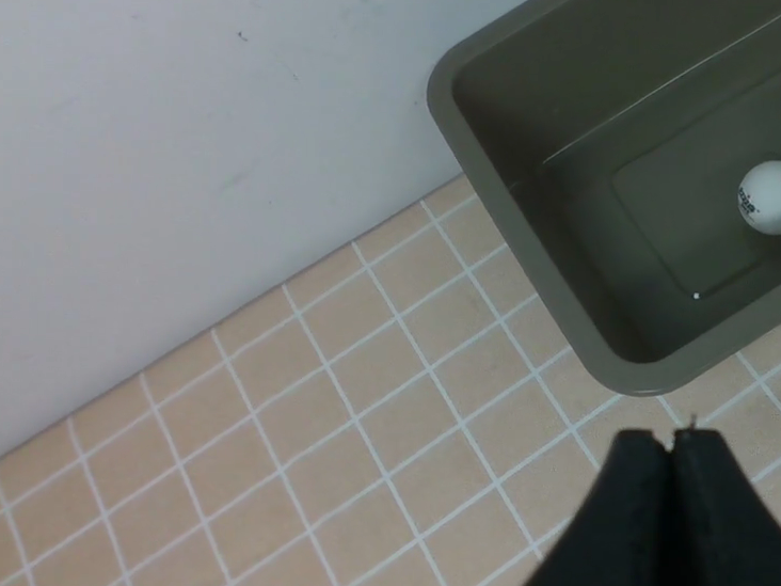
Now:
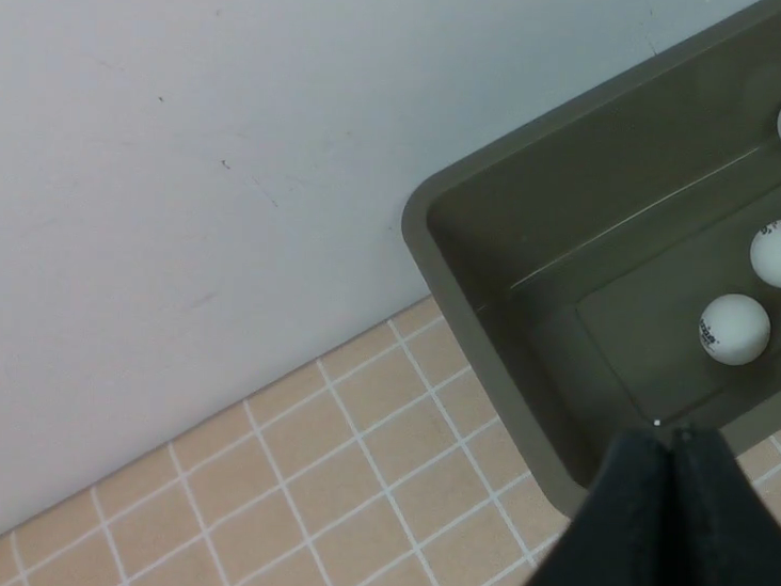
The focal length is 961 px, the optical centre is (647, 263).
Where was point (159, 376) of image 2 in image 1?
[195, 261]
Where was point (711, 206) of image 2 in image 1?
[747, 71]
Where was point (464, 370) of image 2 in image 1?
[500, 249]
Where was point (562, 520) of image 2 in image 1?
[605, 393]
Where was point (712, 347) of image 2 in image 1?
[751, 216]
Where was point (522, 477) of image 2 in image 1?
[563, 353]
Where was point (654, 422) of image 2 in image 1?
[694, 294]
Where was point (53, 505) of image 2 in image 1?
[104, 391]
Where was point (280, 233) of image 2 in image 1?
[303, 112]
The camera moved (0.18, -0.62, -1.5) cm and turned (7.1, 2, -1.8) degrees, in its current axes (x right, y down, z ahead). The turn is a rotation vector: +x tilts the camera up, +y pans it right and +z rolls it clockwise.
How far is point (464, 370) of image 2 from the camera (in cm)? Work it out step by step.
Same point in image 1: (500, 249)
Lens distortion: small
Without the rotation = (500, 249) rotated by (-7.1, -2, 1.8) degrees = (463, 364)
Shift in y = 364 - 370 = -6 px, too small to triangulate
Estimated depth: about 57.7 cm
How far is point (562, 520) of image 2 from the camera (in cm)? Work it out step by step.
Same point in image 1: (605, 393)
Lens distortion: small
Without the rotation = (605, 393) rotated by (-7.1, -2, 1.8) degrees = (564, 515)
Shift in y = 515 - 520 = -5 px, too small to triangulate
Estimated depth: about 52.0 cm
